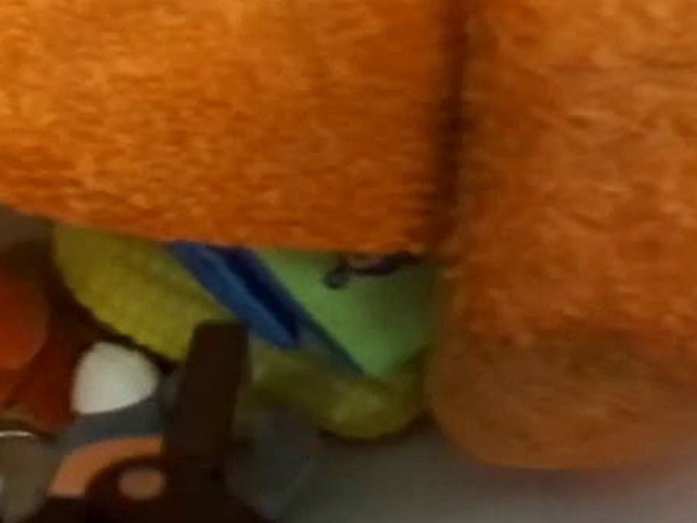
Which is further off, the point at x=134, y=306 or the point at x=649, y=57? point at x=134, y=306
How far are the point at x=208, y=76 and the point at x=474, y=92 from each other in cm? 3.7
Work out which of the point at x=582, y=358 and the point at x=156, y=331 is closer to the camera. point at x=582, y=358
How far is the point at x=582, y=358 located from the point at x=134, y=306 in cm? 9.5
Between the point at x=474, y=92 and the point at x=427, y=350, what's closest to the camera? point at x=474, y=92
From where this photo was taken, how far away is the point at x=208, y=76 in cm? 16.1
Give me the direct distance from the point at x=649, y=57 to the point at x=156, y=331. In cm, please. 11.5
